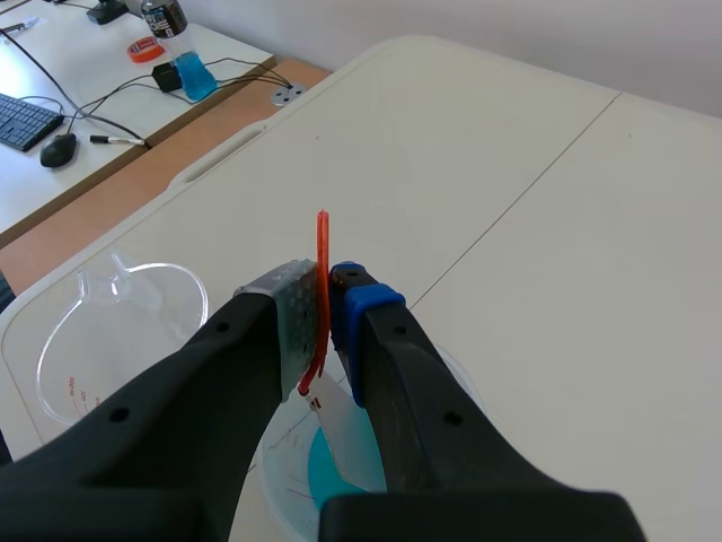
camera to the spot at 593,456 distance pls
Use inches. 9.4 in
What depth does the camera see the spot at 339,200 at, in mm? 382 mm
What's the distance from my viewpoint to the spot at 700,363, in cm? 25.7 cm
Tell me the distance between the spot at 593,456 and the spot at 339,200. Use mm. 262 mm
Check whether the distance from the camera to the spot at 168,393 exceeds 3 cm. yes
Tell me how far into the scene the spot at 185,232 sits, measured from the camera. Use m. 0.388 m
